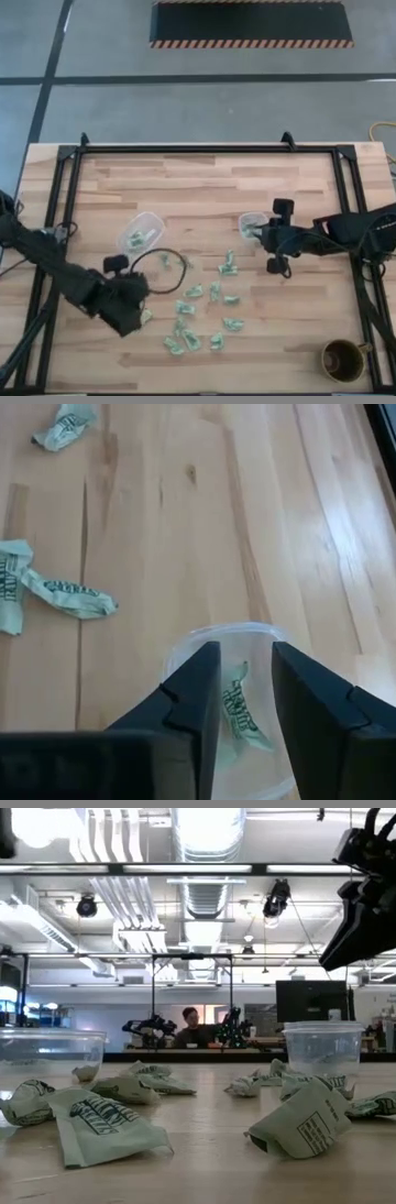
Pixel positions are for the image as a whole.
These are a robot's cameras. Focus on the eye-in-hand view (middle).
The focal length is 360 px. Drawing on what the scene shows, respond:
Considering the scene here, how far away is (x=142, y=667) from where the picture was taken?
0.219 metres

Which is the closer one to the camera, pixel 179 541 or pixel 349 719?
pixel 349 719

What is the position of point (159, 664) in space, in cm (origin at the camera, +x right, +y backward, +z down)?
(-2.4, -22.4, 3.8)

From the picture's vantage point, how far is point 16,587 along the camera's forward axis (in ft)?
0.662

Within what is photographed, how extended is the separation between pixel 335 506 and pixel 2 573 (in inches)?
12.09

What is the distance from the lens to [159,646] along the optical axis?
0.228 meters

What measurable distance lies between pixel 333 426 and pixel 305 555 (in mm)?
211

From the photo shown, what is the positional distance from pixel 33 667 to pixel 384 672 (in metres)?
0.272

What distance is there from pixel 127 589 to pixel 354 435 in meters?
0.372

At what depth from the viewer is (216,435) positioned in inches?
12.81

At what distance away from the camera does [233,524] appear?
293mm

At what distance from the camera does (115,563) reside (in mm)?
237

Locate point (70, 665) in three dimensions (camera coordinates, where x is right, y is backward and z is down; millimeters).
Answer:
(-70, -203, 35)

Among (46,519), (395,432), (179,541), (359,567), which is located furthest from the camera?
(395,432)

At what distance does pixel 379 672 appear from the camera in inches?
11.79

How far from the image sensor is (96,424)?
0.895 ft
